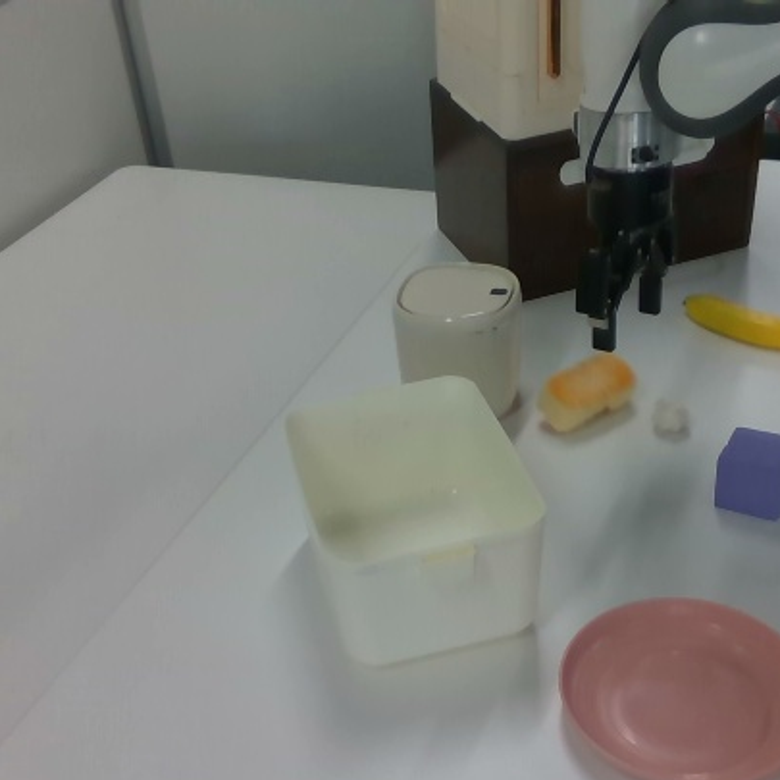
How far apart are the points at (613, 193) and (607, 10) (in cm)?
15.3
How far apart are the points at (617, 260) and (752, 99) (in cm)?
22.5
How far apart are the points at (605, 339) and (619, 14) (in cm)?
28.3
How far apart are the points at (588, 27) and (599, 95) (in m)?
0.054
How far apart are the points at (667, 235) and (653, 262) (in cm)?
3.4
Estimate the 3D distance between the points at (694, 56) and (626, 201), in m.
0.189
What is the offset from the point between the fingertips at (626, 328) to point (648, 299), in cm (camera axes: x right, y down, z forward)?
2.4, -3.1, 2.3
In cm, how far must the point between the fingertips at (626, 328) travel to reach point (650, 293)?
4.8
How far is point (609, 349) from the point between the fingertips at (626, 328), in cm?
5.0
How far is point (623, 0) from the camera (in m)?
0.930
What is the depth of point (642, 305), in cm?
115.3
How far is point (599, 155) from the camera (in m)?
1.003
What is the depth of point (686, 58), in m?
0.845
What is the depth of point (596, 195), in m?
1.036
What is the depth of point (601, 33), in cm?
95.0
